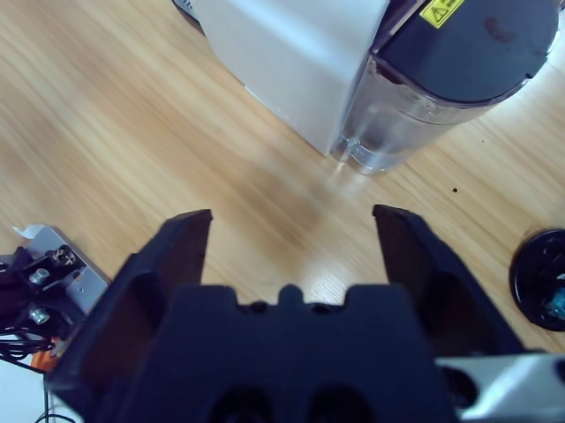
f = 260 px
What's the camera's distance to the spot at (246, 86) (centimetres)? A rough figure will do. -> 30
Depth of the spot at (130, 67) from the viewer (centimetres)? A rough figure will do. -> 31
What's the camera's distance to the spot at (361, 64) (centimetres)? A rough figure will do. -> 14
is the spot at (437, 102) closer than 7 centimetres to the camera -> no
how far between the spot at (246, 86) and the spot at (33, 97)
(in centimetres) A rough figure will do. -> 27
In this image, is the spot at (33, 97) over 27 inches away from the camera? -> no
